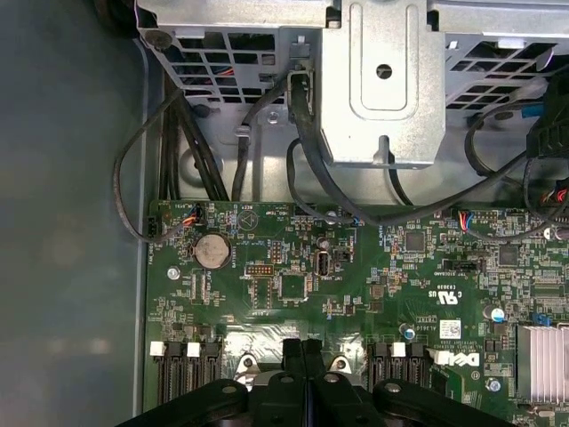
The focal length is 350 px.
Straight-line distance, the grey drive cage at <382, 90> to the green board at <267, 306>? 13.7 centimetres
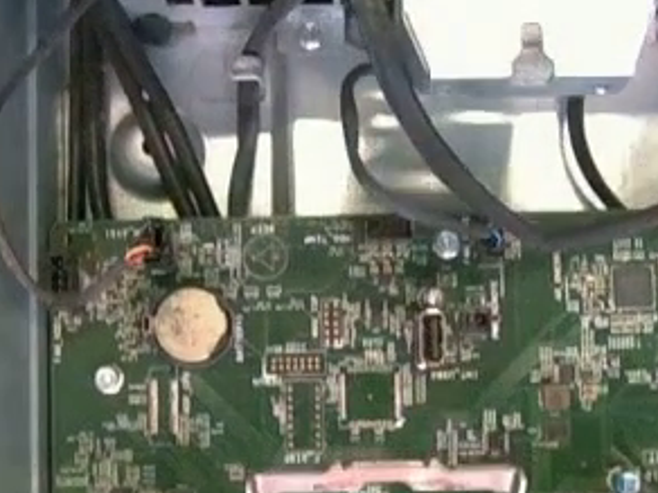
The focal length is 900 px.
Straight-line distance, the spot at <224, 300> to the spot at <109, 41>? 8.3 centimetres
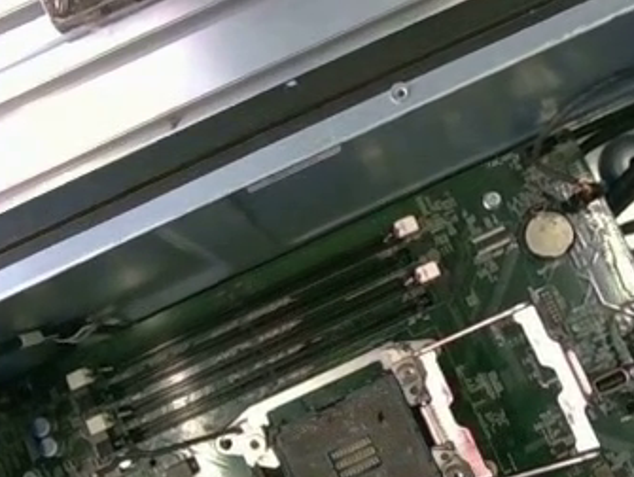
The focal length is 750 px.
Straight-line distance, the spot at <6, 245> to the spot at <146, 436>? 15.9 centimetres
